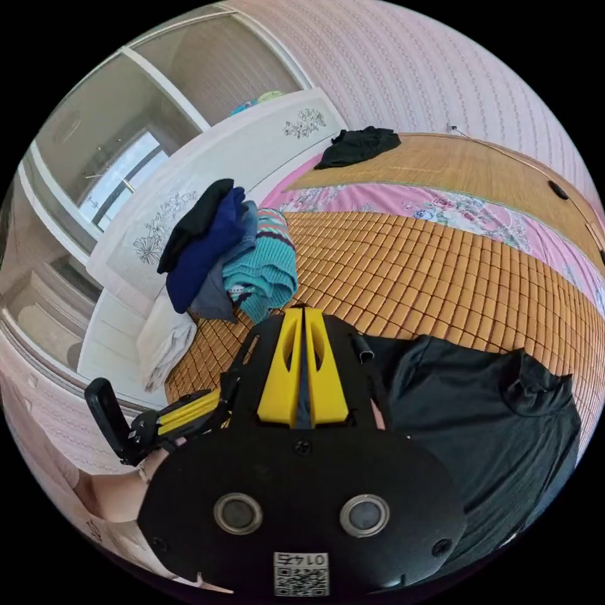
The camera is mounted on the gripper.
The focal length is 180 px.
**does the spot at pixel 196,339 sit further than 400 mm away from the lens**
Yes.

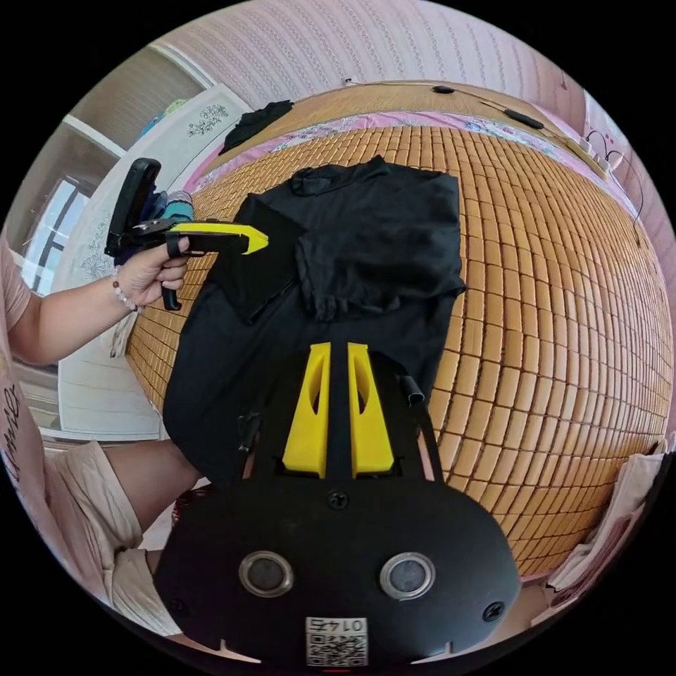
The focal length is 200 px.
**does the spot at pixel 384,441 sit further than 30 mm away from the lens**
Yes.

